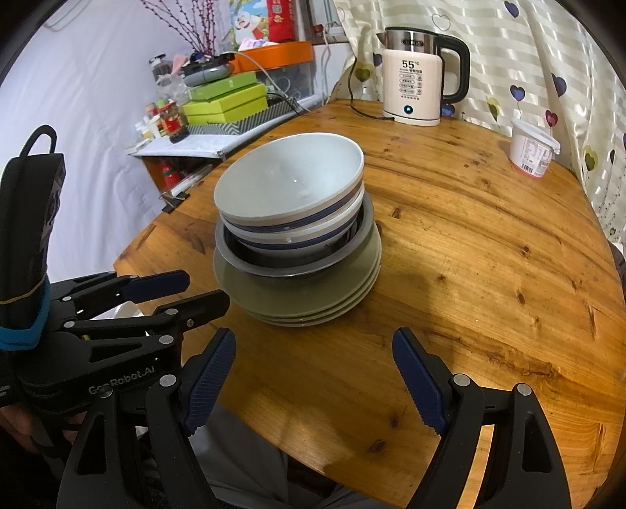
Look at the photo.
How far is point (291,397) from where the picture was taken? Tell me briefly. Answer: Point (291,397) sits about 159 mm away.
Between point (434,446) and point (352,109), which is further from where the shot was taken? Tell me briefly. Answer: point (352,109)
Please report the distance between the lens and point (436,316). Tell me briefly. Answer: 180 mm.
